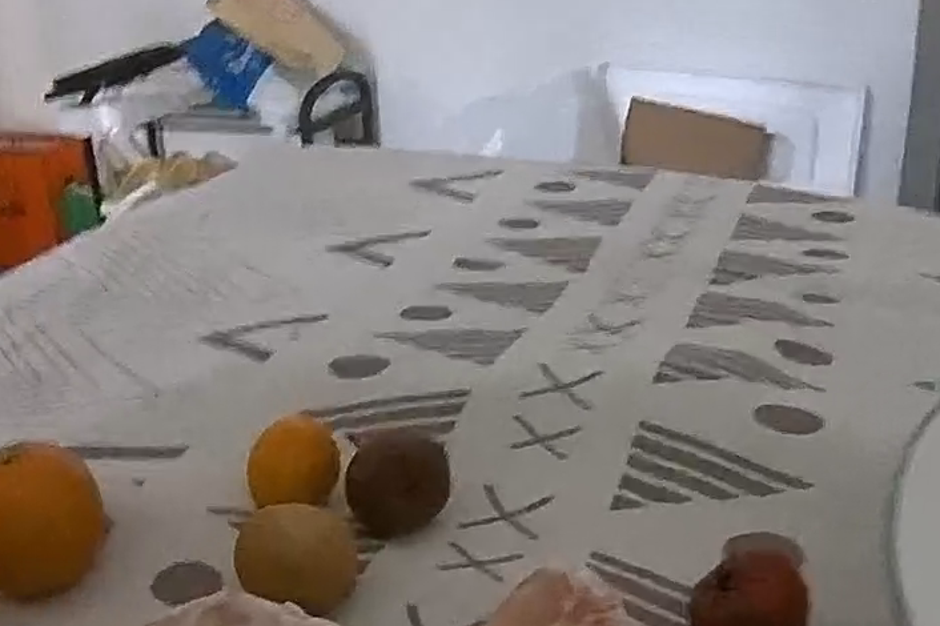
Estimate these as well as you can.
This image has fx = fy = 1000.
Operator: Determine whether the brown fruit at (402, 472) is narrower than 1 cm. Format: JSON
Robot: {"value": false}
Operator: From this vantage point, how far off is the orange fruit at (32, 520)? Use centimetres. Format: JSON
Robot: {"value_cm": 20}
